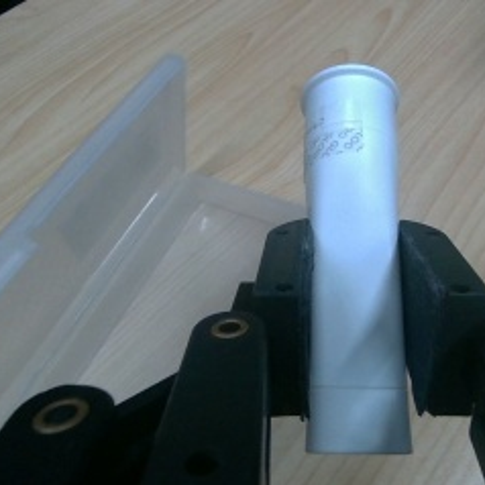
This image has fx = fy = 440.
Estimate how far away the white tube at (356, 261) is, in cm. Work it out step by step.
True span ≈ 8.7 cm
Opposite edges: (355, 66), (358, 451)
Apparent span = sqrt((358 - 355)^2 + (451 - 66)^2) = 385 px
Depth = focal length * true span / apparent span = 440 * 8.7 / 385 = 9.9 cm
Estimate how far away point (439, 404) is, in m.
0.080
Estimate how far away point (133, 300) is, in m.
0.192
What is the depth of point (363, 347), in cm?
8.8
